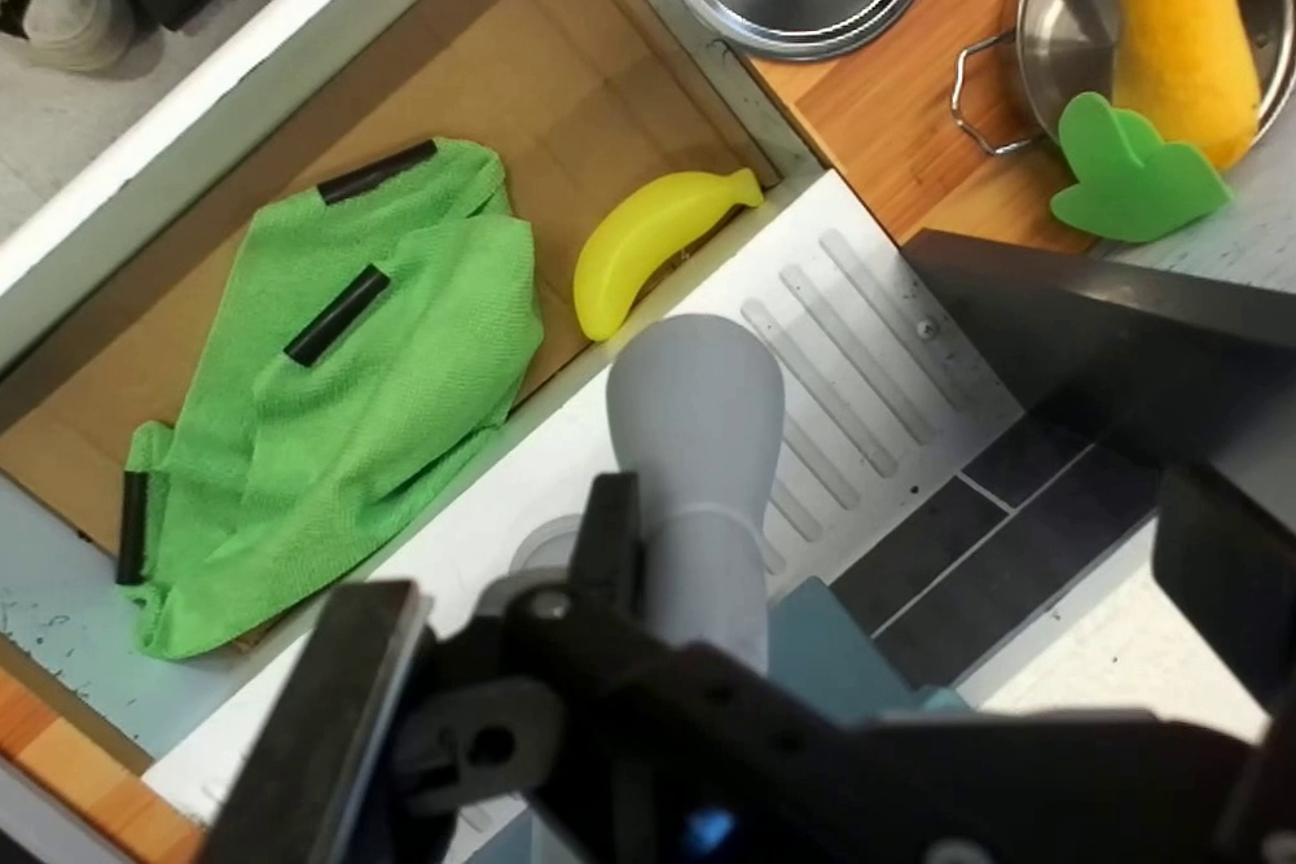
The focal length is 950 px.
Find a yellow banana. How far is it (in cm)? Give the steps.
Pixel: (654, 242)
Opposite edges: (573, 308), (724, 174)
Apparent size = sqrt((724 - 573)^2 + (308 - 174)^2) = 202 px
Real size: about 8.6 cm
Distance = focal length * real size / apparent size = 950 * 8.6 / 202 = 40.4 cm
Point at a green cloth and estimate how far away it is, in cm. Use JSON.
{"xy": [395, 359], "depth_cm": 37.6}
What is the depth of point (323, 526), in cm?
37.5
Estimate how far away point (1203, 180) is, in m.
0.280
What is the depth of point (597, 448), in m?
0.344
